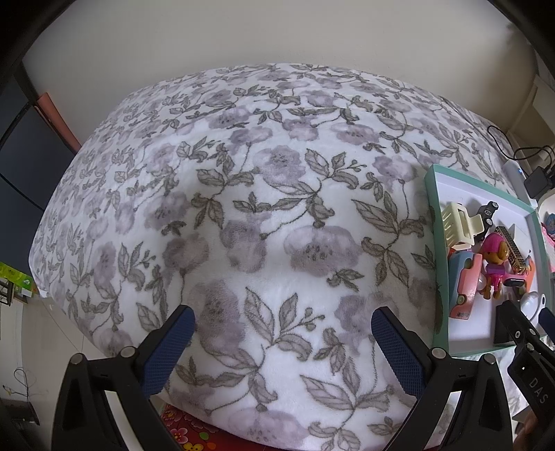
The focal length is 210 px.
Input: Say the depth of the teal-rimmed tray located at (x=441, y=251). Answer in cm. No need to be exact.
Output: Estimated at 18 cm.
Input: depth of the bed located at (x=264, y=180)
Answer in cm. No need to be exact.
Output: Around 25 cm.
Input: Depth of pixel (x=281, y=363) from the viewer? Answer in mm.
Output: Maybe 175 mm.
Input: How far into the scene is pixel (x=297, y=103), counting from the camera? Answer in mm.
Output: Maybe 310 mm.
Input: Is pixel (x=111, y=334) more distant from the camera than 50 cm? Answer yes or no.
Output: No.
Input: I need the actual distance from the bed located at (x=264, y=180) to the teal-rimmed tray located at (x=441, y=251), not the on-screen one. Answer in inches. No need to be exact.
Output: It's about 9 in.
